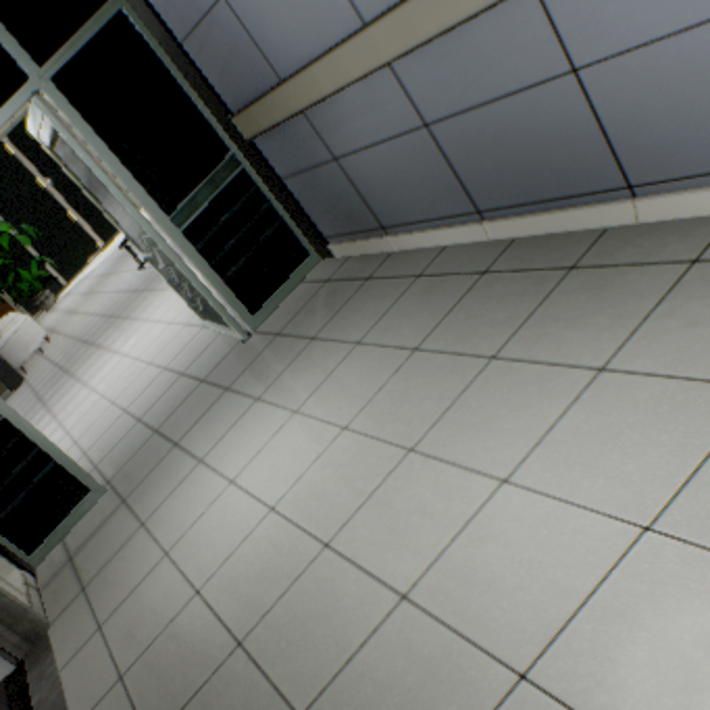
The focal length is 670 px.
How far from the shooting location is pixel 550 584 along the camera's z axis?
1.83 meters

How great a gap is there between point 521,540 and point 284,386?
81.6 inches

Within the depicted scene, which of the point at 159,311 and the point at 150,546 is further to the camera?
the point at 159,311

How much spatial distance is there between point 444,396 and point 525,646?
1.24 metres

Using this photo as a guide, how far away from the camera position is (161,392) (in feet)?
17.0

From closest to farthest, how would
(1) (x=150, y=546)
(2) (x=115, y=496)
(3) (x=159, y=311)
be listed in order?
(1) (x=150, y=546) → (2) (x=115, y=496) → (3) (x=159, y=311)

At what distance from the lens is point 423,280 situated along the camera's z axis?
3.77 metres

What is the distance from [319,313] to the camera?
4.34 metres

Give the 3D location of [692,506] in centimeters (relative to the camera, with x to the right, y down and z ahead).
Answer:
(83, 40, 180)

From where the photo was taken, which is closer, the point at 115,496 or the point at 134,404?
the point at 115,496

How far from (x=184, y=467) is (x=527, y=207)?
2.24 meters

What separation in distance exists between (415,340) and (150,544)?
5.66 feet

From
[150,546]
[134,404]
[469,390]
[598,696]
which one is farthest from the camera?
[134,404]

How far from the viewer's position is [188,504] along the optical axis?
3440 millimetres

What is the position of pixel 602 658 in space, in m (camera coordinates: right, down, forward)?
(0.58, 0.72, 1.59)

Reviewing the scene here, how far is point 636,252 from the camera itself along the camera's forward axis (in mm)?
2815

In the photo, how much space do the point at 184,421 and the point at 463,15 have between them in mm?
2773

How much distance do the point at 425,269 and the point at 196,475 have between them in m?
1.68

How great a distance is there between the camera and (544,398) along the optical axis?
2452mm

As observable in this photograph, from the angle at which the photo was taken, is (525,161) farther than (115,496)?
No

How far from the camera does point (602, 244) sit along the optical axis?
299 centimetres

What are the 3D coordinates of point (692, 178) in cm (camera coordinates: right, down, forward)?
(112, -56, 269)

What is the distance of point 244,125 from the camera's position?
4327mm
